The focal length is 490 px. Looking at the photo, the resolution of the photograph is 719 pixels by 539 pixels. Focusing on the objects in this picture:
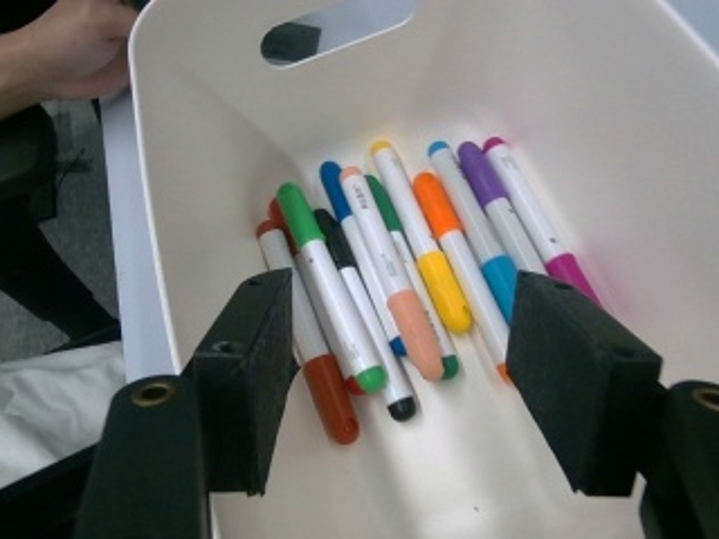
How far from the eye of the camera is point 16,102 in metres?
0.34

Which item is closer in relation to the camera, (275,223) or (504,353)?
(504,353)

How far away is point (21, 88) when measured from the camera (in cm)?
33.4

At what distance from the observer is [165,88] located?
205 mm

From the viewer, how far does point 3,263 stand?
44.1 centimetres

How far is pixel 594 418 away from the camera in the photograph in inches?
2.95

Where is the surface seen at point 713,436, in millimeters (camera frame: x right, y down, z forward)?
(44, 21, 61)

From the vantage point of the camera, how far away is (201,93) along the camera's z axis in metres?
0.24

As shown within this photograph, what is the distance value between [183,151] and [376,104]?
0.448 ft

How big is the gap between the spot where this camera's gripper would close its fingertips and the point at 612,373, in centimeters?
5.1

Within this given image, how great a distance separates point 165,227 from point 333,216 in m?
0.15

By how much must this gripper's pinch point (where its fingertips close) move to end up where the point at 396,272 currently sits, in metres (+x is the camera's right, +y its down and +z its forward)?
(0.012, -0.005, 0.150)

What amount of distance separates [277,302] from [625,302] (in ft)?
0.72

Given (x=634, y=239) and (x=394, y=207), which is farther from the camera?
(x=394, y=207)

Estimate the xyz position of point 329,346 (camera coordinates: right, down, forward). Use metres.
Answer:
(-0.017, 0.042, 0.267)

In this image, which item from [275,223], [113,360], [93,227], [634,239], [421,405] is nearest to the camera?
[634,239]

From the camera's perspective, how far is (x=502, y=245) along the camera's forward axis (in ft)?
0.90

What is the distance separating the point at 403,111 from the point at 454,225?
84mm

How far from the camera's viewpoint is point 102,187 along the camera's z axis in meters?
1.26

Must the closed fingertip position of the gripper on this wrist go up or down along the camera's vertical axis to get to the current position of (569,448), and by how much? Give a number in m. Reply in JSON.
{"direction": "down", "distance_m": 0.023}

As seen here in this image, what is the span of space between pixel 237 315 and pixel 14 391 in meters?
0.39

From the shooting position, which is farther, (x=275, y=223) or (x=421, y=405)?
(x=275, y=223)

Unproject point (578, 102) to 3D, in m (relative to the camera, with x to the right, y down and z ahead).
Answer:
(0.105, -0.080, 0.234)

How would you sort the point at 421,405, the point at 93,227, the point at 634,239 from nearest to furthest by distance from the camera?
the point at 634,239 < the point at 421,405 < the point at 93,227

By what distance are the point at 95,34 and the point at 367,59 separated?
0.584 feet

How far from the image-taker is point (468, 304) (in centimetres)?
26.3

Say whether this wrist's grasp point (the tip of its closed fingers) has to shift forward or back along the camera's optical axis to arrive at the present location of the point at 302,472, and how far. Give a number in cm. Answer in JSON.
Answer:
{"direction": "forward", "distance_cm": 9.1}
